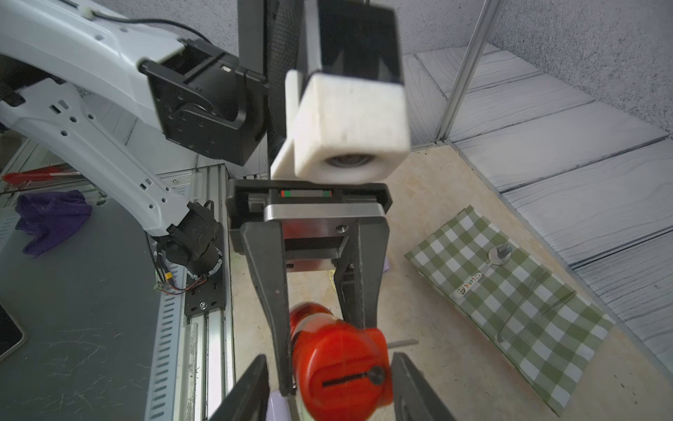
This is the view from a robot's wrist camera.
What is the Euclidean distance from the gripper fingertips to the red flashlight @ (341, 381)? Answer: 0.8 centimeters.
